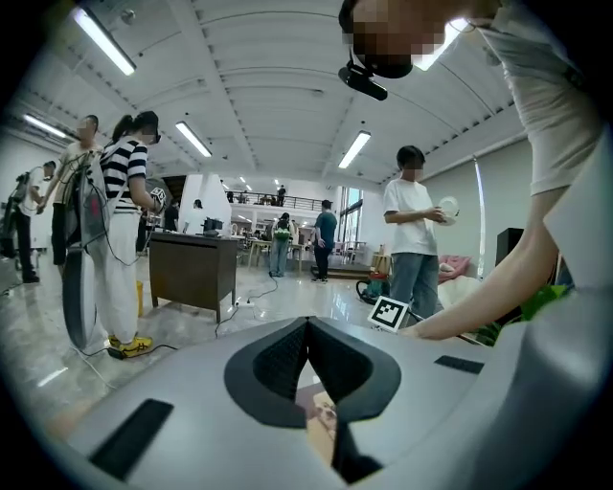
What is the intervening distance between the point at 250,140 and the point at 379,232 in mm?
4043

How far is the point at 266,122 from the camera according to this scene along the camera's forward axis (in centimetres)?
206.7

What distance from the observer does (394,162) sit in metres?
2.745

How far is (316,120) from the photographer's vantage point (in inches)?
77.06

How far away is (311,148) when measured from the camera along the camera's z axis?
9.229 feet

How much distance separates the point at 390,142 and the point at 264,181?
12.571ft

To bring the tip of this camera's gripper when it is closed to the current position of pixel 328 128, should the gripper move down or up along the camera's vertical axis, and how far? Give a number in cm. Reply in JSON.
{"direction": "up", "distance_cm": 218.5}

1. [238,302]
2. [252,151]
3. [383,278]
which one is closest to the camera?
[238,302]

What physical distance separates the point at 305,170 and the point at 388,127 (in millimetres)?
2412

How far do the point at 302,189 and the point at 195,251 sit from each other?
4.162 meters

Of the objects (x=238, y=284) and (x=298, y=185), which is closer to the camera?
(x=238, y=284)

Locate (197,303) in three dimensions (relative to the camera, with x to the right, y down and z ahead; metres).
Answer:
(-0.939, 0.493, 1.045)

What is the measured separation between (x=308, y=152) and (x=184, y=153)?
129.19 inches

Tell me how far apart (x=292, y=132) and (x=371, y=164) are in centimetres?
198.0

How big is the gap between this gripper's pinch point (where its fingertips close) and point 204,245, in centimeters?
124.9

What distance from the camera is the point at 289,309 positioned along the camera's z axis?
1582mm

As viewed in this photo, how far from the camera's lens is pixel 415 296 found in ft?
3.109

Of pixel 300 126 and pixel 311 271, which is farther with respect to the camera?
pixel 311 271

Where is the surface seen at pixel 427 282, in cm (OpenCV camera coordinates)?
(91.4, 26.5, 87.8)

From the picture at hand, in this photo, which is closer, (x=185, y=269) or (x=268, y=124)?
(x=185, y=269)

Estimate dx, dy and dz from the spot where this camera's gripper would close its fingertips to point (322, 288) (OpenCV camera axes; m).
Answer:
(0.293, 0.683, 2.411)

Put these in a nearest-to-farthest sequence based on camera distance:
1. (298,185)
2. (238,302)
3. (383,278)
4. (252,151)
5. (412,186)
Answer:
(412,186), (238,302), (383,278), (252,151), (298,185)

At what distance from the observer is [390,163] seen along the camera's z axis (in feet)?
9.257

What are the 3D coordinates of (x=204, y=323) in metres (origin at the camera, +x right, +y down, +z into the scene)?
(-0.869, 0.660, 1.011)

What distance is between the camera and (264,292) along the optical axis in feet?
6.584

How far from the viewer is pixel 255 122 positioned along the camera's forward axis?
2.054 meters

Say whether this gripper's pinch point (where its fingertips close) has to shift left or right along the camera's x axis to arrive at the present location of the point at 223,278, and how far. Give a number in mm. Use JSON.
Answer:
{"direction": "left", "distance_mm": 735}
